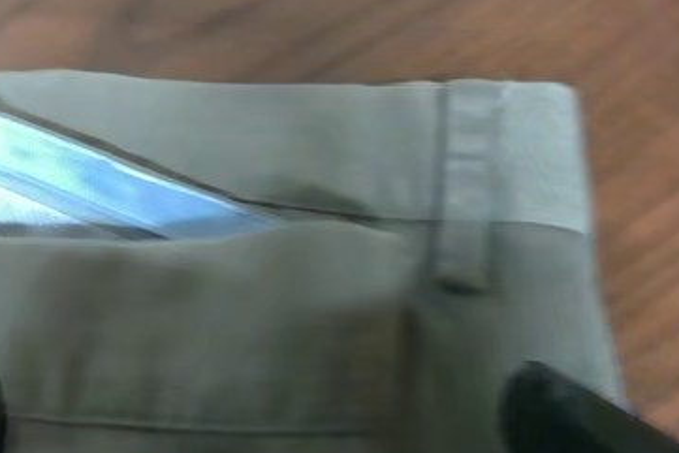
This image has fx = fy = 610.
Question: Within 2.8 cm, is the end effector aimed at the cloth @ (256,374)?
Answer: Yes

Question: How much approach distance remains between the fingertips and the cloth @ (256,374)? Roughly is fine.
Answer: 2 cm

